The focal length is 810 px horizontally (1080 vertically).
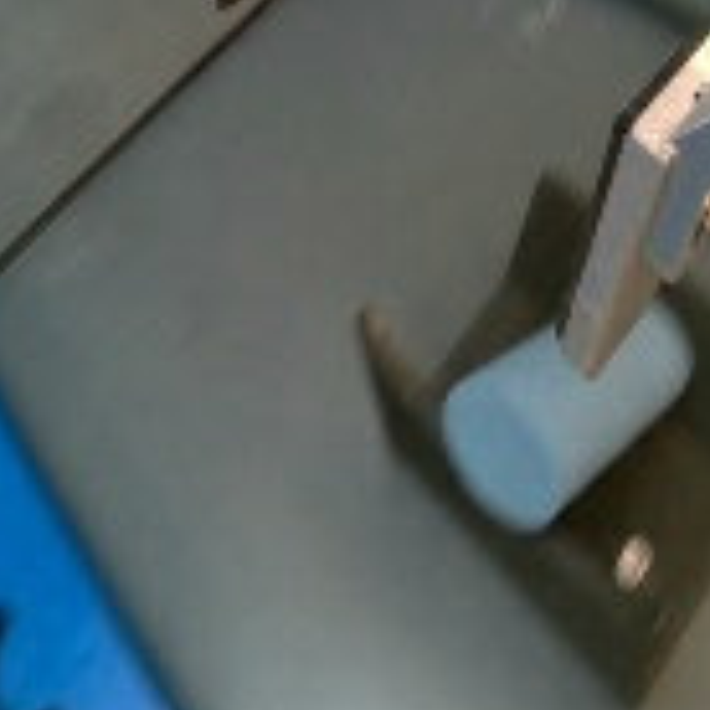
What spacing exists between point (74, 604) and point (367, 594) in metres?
0.11

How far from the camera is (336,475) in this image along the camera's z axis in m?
0.34

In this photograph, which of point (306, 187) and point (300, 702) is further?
point (306, 187)

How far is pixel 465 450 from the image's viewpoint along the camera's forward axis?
0.26m

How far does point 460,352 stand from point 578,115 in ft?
0.39

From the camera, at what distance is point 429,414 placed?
0.908ft

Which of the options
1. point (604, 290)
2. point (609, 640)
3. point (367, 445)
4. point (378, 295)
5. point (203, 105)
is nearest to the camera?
point (604, 290)

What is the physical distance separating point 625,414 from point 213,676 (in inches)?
6.73

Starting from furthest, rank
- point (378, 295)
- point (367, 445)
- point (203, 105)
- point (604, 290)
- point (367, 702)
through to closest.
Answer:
point (203, 105) → point (378, 295) → point (367, 445) → point (367, 702) → point (604, 290)

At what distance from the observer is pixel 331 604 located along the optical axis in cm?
32.0

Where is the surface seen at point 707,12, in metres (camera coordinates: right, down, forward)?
(0.173, -0.126, 0.387)

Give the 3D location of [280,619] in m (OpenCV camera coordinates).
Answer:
(-0.029, 0.077, 0.321)

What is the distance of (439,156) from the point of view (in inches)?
15.65

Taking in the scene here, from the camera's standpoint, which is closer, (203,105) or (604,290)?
(604,290)

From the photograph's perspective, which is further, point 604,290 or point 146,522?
point 146,522

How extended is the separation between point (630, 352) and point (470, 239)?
111 mm

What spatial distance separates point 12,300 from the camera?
1.351 ft

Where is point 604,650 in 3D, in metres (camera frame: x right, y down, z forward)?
(0.081, 0.072, 0.268)

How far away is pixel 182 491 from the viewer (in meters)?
0.35

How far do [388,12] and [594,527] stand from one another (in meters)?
0.25

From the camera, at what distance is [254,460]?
351 mm

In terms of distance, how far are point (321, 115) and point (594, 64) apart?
141 mm

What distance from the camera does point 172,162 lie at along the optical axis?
43.0 cm
